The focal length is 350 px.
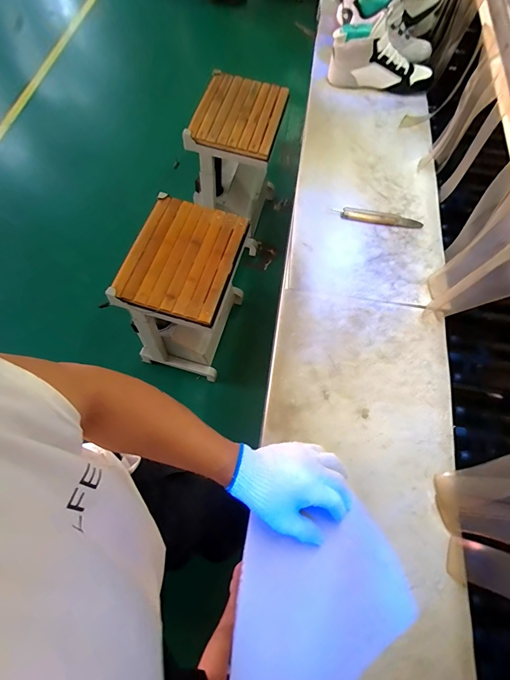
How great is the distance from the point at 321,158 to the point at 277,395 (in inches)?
22.19

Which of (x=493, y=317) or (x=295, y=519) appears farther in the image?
(x=493, y=317)

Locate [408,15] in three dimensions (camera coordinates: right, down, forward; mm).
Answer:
(392, -828, 893)

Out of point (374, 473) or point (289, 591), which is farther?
point (374, 473)

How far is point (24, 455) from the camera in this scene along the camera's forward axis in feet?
0.82

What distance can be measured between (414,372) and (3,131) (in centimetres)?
196.8

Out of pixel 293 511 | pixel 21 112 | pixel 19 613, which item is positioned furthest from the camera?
pixel 21 112

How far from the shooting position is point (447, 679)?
42.7 cm

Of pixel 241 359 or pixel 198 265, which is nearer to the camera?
pixel 198 265

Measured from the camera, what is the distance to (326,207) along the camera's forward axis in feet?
2.39

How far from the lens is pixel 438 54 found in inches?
35.80

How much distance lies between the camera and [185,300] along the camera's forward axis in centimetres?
91.9

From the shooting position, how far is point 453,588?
46.4cm

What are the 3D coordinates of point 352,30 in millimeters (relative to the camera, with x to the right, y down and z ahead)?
(229, -724, 820)

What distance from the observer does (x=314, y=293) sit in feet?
2.12

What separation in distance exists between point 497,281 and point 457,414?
0.794 feet

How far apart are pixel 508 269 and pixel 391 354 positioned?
8.10 inches

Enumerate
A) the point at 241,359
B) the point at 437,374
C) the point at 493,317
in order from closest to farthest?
the point at 437,374, the point at 493,317, the point at 241,359

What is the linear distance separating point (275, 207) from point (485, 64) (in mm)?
1161

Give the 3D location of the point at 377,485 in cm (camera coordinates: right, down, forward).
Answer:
(17.9, 21.4, 51.4)

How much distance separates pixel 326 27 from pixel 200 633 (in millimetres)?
1609

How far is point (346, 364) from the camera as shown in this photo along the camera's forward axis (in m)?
0.59

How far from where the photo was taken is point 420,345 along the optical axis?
611mm
